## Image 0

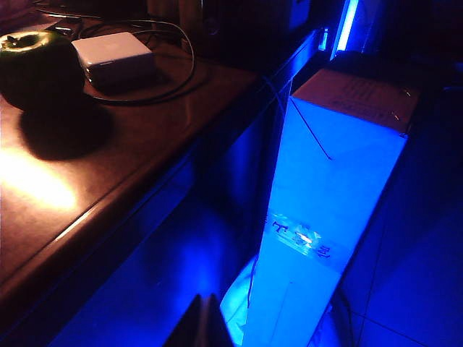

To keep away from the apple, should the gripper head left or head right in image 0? right
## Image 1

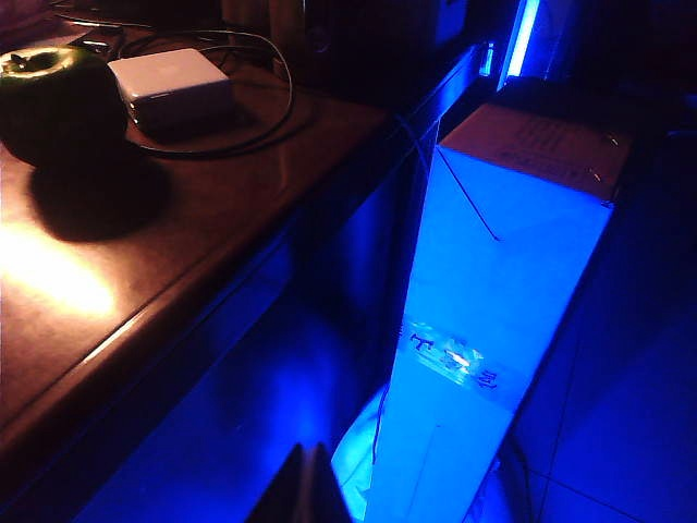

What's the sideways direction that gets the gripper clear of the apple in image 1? right
